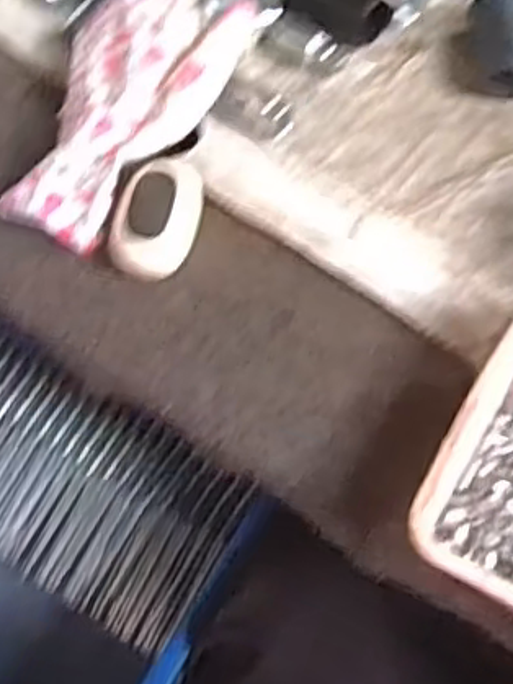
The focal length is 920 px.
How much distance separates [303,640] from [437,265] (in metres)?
0.217

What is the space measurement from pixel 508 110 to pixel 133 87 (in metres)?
0.222

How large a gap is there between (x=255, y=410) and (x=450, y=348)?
0.104 metres

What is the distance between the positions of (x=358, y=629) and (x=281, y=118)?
28.7cm

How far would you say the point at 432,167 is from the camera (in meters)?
0.513

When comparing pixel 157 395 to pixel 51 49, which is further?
pixel 51 49

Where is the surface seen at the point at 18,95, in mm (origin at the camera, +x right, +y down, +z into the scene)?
(-148, -154, 564)

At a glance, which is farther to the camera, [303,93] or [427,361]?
[303,93]

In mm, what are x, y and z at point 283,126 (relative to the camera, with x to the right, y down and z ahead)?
(16, -125, 520)

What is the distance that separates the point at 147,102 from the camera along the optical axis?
500 mm

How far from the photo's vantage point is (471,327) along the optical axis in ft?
1.550

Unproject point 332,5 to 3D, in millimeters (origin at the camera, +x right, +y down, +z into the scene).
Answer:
(46, -206, 537)

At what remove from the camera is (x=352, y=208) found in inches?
19.92

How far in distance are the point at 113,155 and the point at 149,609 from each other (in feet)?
1.164

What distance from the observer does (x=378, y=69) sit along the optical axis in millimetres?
549

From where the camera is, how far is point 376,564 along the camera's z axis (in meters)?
0.452

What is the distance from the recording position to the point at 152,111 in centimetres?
49.2

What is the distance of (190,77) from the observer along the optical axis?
19.28 inches

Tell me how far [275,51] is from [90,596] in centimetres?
41.1

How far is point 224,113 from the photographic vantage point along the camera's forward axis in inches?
21.03
